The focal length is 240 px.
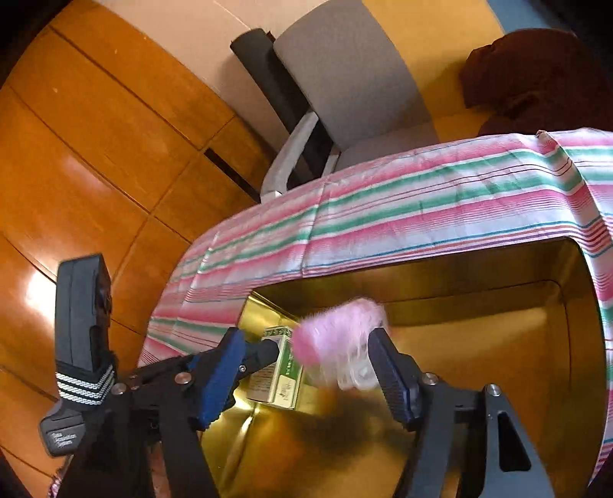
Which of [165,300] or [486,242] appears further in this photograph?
[165,300]

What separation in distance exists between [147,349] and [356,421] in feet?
1.990

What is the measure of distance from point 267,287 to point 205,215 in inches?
31.71

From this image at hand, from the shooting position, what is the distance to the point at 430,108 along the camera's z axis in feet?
1.750

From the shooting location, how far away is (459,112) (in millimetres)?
491

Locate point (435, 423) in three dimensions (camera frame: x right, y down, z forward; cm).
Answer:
(3.7, 4.4, 4.9)

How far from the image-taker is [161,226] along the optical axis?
73.9 centimetres

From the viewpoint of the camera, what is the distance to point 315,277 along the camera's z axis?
0.607 ft

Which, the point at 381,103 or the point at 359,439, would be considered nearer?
the point at 359,439

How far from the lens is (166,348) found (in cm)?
41.9

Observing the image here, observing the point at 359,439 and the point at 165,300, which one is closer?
the point at 359,439

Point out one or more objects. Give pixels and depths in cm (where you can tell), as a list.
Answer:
- tin floor (498, 364)
- box (284, 379): 18.1 cm

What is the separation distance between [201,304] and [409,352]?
0.369 metres

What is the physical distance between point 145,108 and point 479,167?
1148 mm

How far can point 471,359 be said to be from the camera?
0.120 m

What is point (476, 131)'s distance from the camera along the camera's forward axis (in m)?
0.427

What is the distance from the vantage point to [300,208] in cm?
35.6

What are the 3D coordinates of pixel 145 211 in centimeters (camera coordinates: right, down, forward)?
(-57.8, -20.7, 69.2)
